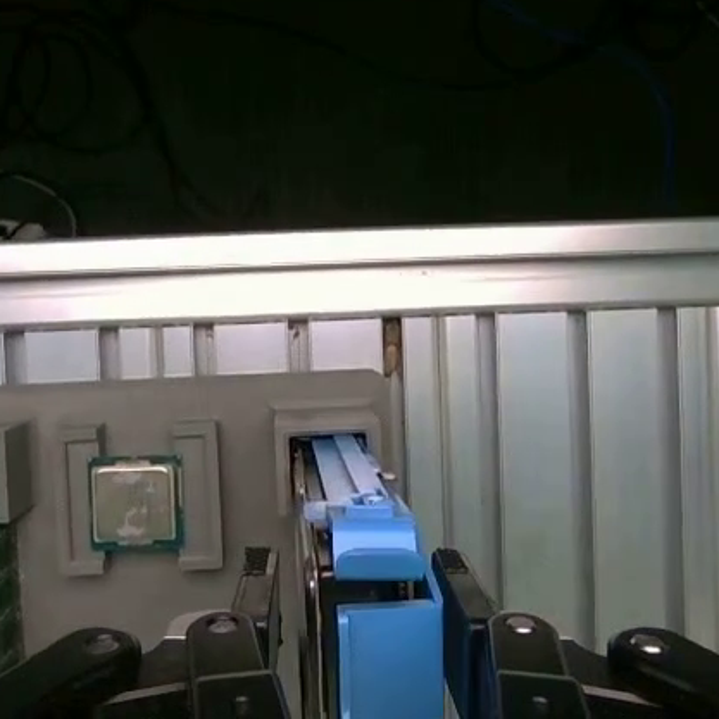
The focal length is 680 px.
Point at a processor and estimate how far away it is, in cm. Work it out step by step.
Location: (133, 502)
Edge pixels: (90, 505), (181, 501)
Span in pixels = sqrt((181 - 90)^2 + (505 - 501)^2) = 91 px
Physical span: about 3.6 cm
Depth = focal length * physical span / span in pixels = 680 * 3.6 / 91 = 26.9 cm
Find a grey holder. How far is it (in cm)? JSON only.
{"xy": [235, 411], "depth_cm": 27.9}
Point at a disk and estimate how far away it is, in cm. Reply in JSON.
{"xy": [375, 554], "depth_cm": 13.0}
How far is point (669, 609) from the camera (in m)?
0.294
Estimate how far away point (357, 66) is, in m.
1.108
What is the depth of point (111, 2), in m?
1.101
